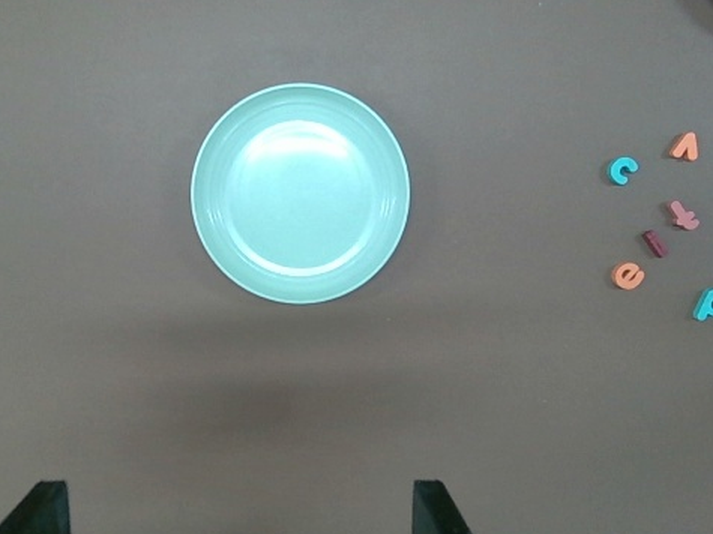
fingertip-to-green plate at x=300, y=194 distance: 40.4 cm.
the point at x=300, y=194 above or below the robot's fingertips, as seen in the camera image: Above.
